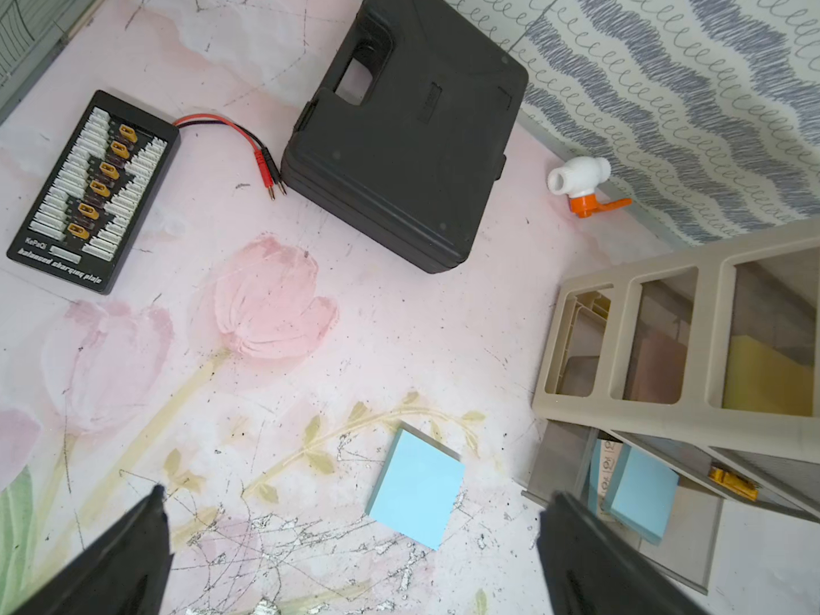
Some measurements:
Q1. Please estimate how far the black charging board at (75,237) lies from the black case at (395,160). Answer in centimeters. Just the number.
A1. 26.3

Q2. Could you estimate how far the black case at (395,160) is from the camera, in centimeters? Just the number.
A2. 33.8

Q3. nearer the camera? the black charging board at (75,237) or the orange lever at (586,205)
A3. black charging board

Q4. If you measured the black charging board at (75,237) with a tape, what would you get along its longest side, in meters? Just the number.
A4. 0.141

